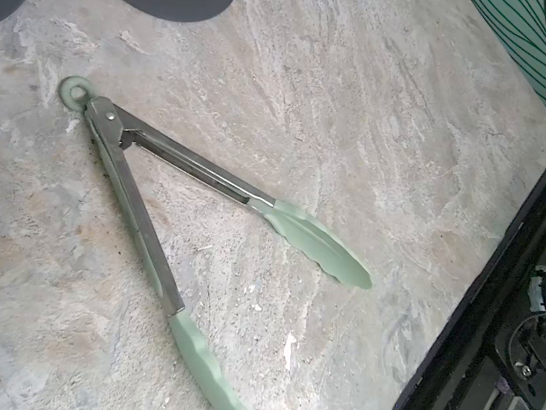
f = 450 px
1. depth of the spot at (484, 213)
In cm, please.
Roughly 47.6 centimetres.
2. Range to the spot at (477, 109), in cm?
It's roughly 52.5 centimetres from the lens.
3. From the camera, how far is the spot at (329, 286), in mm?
Close to 357 millimetres.
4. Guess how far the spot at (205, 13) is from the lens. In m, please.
I'd estimate 0.373 metres.
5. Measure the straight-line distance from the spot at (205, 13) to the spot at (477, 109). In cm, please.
I'd say 33.2 centimetres.
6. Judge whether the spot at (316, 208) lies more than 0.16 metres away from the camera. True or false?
true
